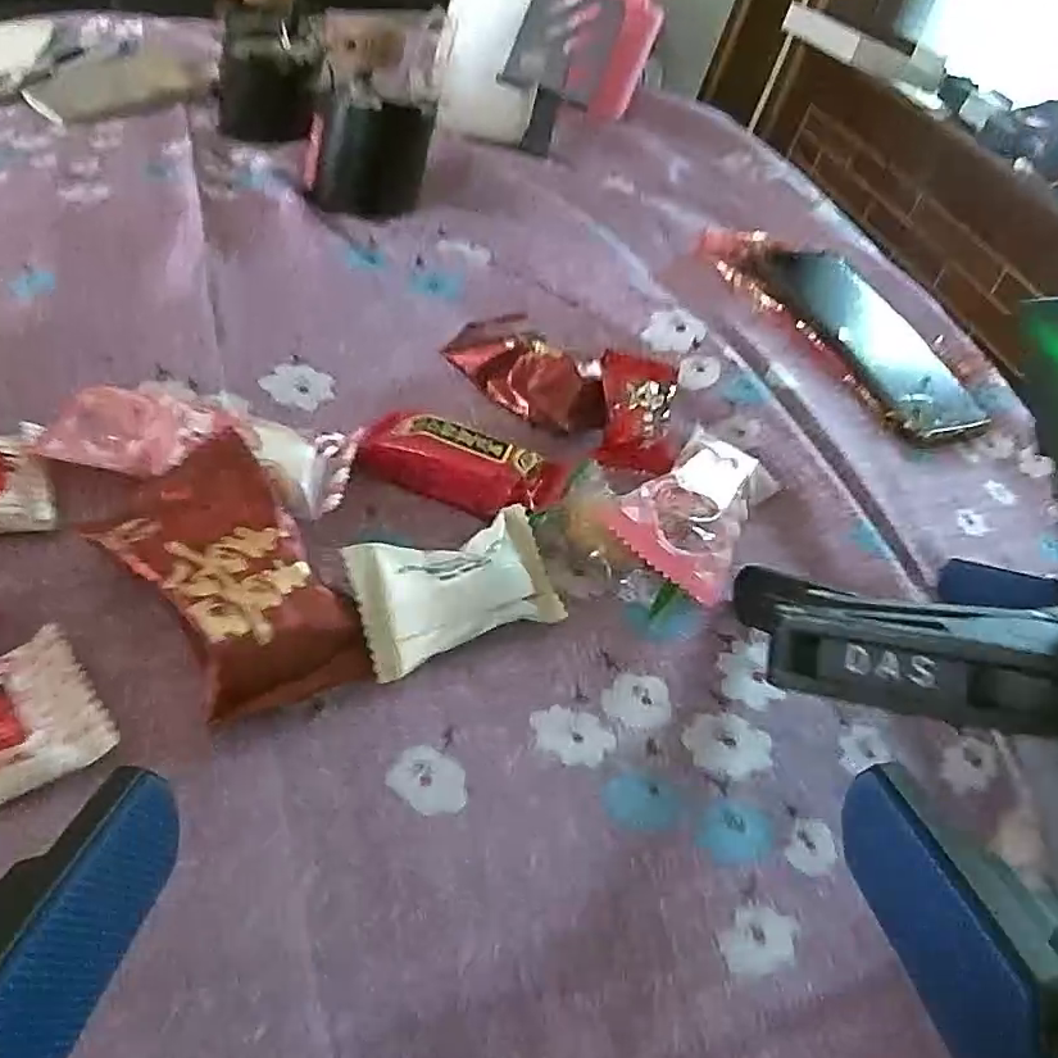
Q: What depth does the camera see the red bar at [455, 459] at?
A: The red bar at [455, 459] sits about 9.0 inches away.
Q: Do you know how wide the red bar at [455, 459] is?
A: Looks like 1.0 inches.
Q: Length of the red bar at [455, 459] (longest side)?
A: 2.5 inches or so.
Q: Give me the range from the camera to the white packet at [453, 591].
A: 7.9 inches.
Q: Measure how far the white packet at [453, 591] and the red bar at [455, 459] are from each other.
A: About 1.8 inches, straight-line.
